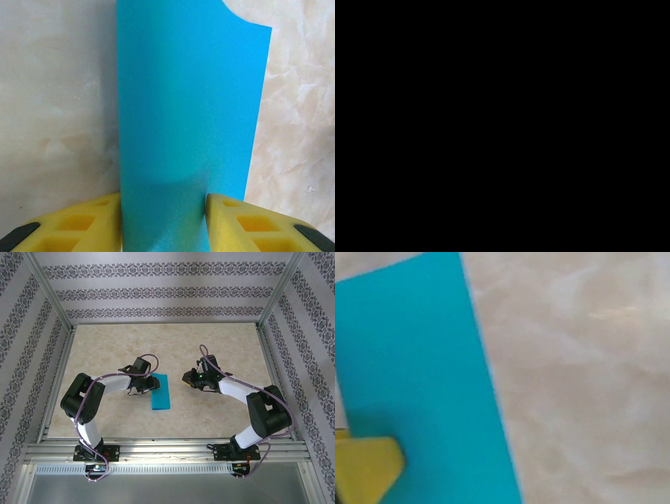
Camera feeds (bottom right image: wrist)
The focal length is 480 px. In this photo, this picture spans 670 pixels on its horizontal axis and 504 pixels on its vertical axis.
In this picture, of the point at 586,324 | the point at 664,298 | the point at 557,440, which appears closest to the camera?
the point at 664,298

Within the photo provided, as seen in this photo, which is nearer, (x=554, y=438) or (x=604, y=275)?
(x=604, y=275)

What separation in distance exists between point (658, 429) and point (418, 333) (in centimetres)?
11.3

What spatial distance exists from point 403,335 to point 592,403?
9.9 centimetres

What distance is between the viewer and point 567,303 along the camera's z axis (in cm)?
15.6

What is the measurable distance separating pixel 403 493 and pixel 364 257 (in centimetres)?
11.8

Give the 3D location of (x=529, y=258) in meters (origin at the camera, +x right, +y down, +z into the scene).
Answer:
(0.009, -0.041, 0.164)

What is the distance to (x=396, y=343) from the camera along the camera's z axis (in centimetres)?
22.1

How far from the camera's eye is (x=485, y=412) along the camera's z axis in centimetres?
19.7

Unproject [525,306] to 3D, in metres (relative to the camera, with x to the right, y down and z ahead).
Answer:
(0.008, -0.025, 0.170)

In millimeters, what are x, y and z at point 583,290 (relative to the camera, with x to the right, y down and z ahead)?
(25, -27, 151)

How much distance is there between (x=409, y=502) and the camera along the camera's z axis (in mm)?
233

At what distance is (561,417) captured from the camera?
0.558 ft

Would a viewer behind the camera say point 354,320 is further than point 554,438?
Yes

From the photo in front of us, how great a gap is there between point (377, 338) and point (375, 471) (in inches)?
2.44

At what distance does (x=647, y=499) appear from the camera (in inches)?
6.01

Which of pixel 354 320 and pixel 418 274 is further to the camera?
pixel 354 320

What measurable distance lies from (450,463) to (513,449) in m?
0.035

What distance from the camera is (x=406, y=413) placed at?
0.224m

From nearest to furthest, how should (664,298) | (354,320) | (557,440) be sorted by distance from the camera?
(664,298) → (557,440) → (354,320)

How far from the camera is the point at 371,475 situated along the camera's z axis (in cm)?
20.4

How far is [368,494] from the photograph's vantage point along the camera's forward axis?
19.9cm

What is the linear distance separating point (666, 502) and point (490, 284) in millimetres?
96
